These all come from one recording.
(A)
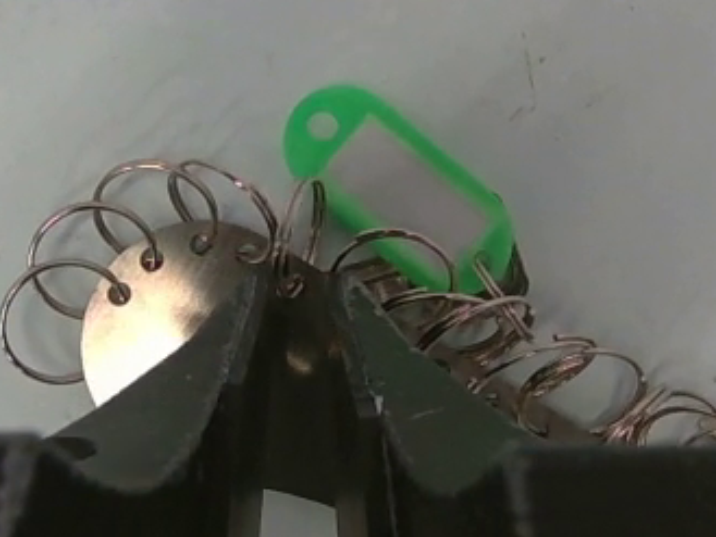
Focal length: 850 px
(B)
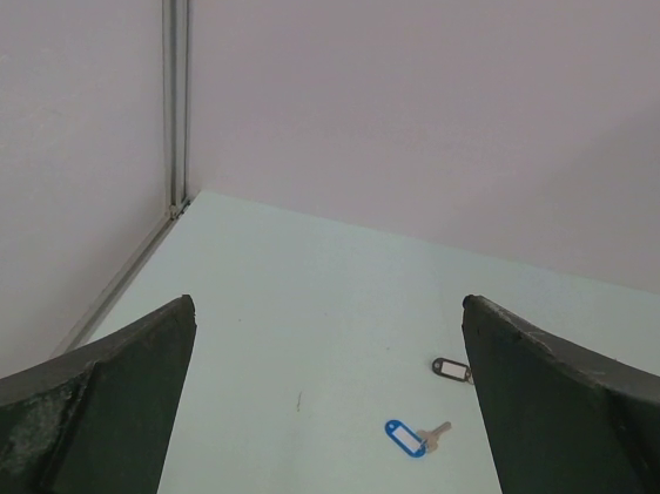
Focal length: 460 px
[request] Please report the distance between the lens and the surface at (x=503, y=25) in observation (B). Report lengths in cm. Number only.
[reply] 60.3
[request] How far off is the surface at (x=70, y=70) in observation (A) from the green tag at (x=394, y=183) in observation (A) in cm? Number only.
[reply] 6.6
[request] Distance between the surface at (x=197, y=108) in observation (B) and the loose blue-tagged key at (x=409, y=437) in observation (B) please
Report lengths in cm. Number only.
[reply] 56.0
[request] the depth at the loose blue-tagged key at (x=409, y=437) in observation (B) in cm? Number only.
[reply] 47.9
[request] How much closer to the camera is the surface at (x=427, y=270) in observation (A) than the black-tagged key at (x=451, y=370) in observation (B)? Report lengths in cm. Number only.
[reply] 40.1
